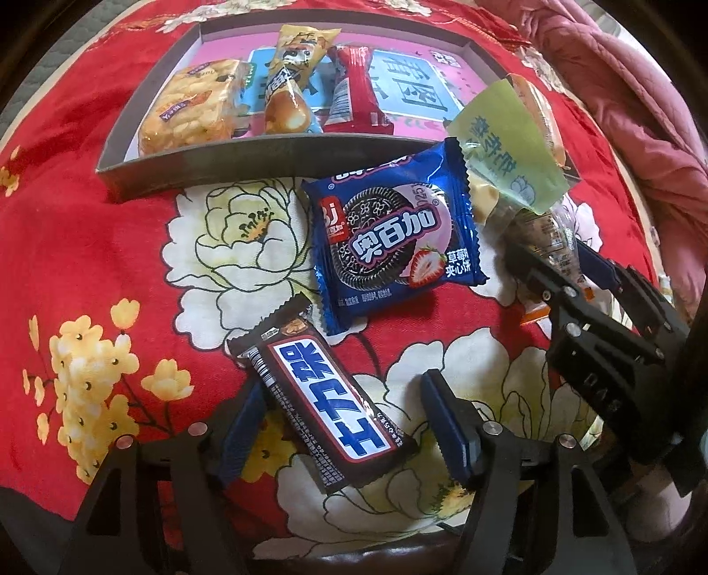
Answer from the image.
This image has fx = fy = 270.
Which object lies further away from the lens, the surface at (362, 395) or the surface at (484, 332)? -> The surface at (484, 332)
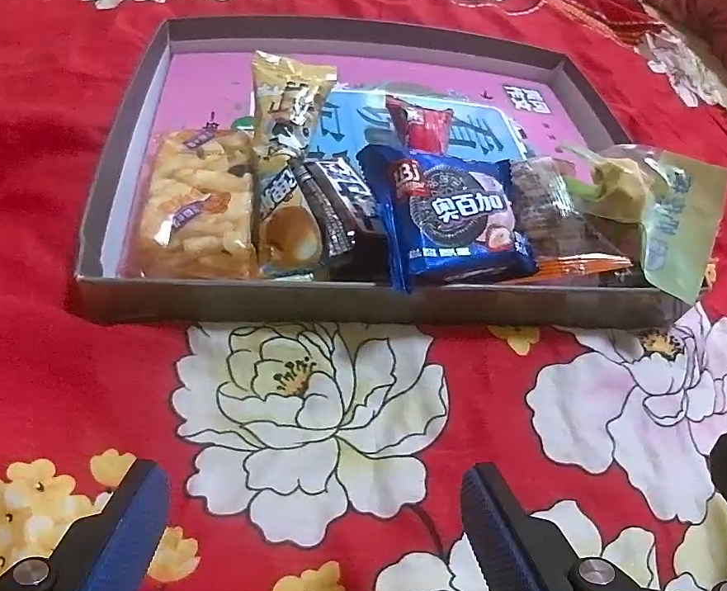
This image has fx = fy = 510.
Which object lies further away from the lens, the surface at (522, 11) or the surface at (599, 517)? -> The surface at (522, 11)
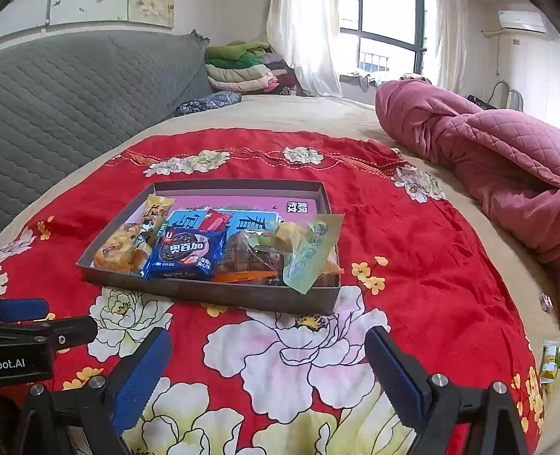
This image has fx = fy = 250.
Which object lies further away from the lens, the surface at (217, 163) or the surface at (172, 82)? -> The surface at (172, 82)
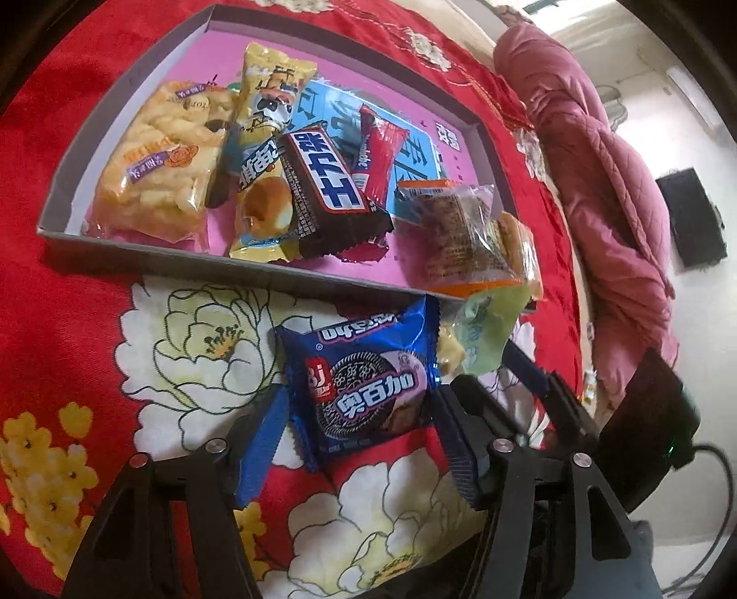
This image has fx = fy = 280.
Which object lies further away from the lens, the surface at (516, 302) or the surface at (153, 390)? -> The surface at (516, 302)
